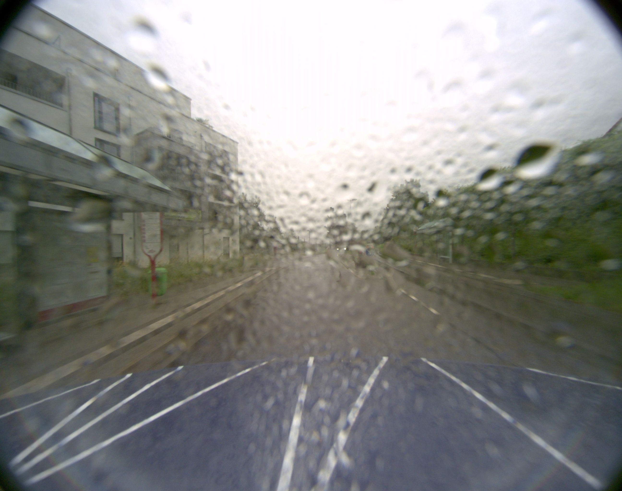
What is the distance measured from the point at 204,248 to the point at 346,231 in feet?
131

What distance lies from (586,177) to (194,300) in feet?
51.5

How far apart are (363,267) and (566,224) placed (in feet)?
30.5

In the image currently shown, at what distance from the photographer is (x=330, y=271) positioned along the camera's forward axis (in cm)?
1371

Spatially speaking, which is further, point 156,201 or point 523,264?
point 523,264

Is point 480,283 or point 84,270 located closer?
point 84,270

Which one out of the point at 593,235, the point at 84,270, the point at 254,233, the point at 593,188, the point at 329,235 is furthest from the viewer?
the point at 329,235

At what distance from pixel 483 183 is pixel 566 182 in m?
5.42

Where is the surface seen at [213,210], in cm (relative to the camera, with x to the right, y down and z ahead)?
(-1179, -448, 2608)

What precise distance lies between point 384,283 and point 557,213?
9224 mm

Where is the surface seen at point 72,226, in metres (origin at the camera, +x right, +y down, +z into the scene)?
(-4.26, -0.38, 3.88)

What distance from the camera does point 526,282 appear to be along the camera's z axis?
26.5 ft

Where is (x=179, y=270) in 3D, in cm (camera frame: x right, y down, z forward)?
(-641, 110, 1058)

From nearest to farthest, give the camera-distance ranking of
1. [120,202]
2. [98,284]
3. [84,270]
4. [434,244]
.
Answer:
[120,202], [84,270], [98,284], [434,244]

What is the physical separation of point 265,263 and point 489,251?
17713 mm

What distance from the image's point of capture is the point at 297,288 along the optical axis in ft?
28.1

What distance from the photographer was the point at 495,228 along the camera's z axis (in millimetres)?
14143

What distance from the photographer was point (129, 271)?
7.86 meters

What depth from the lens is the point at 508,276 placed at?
9510 millimetres

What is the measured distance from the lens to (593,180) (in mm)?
8951

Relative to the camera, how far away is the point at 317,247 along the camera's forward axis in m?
79.0

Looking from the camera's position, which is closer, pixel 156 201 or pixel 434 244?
pixel 156 201

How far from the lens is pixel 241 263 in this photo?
1631cm
